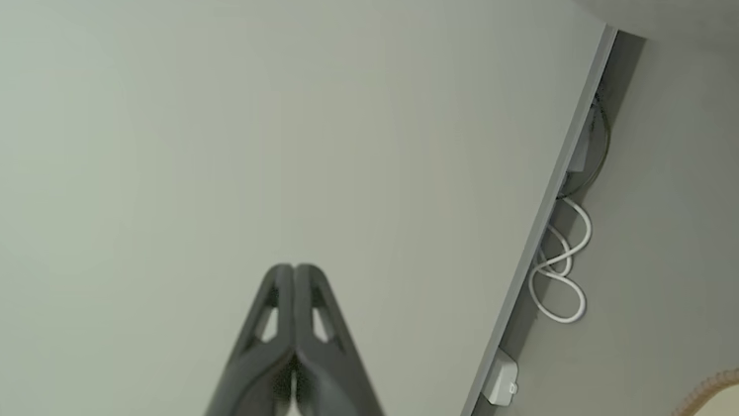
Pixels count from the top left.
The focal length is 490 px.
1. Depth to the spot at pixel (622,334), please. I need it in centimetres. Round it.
The camera is 72 cm from the spot at pixel (622,334).
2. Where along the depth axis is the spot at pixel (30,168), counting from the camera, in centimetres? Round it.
It's about 66 cm away.
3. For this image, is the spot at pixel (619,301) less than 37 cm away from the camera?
Nope
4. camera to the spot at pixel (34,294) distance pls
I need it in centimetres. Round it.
About 74 cm from the camera.
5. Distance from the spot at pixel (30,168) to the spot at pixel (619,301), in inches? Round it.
Approximately 35 in.
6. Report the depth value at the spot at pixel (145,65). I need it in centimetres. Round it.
Looks like 64 cm.
